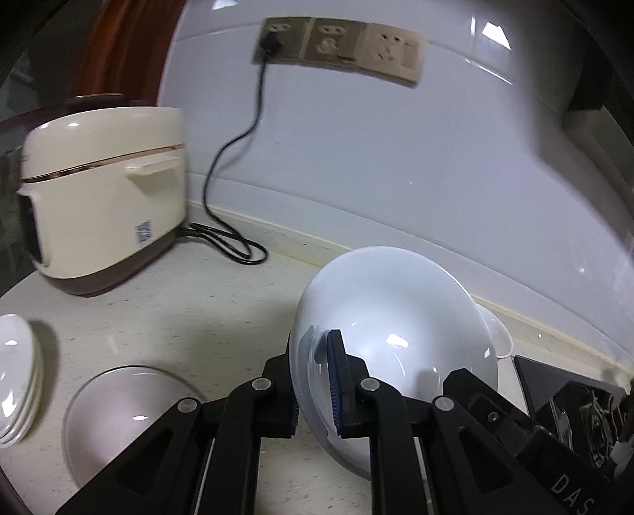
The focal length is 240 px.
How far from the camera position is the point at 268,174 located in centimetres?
35.9

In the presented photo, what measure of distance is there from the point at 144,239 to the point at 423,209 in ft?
1.233

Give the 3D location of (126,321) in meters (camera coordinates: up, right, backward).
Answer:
(-0.052, -0.202, -0.205)

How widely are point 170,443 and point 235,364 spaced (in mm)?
172

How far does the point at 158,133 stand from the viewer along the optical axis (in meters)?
0.210

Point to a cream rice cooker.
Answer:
(103, 190)

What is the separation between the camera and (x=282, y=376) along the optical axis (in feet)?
0.262

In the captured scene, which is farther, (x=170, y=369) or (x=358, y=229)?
(x=358, y=229)

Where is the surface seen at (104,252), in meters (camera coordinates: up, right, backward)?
(0.022, -0.225, -0.193)

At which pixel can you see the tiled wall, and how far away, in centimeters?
(396, 158), 29.8 centimeters

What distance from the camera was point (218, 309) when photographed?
262mm

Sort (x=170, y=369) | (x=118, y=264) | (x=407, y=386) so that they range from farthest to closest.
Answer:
(x=118, y=264)
(x=170, y=369)
(x=407, y=386)

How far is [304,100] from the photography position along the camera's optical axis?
28.9 cm

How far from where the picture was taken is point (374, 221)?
34.9 centimetres

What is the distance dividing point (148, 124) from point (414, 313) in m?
0.317

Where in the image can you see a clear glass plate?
[118,408]

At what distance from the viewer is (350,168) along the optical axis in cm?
32.3

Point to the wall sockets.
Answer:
(340, 47)

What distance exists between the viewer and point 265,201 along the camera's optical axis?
0.381m

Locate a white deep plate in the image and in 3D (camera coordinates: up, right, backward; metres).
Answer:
(396, 317), at (-0.027, 0.052, -0.143)

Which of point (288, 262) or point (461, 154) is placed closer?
point (461, 154)

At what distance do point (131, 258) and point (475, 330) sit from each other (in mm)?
338

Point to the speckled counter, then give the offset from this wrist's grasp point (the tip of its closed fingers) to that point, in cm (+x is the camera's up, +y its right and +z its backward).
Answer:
(178, 317), offset (-1.3, -14.5, -10.5)
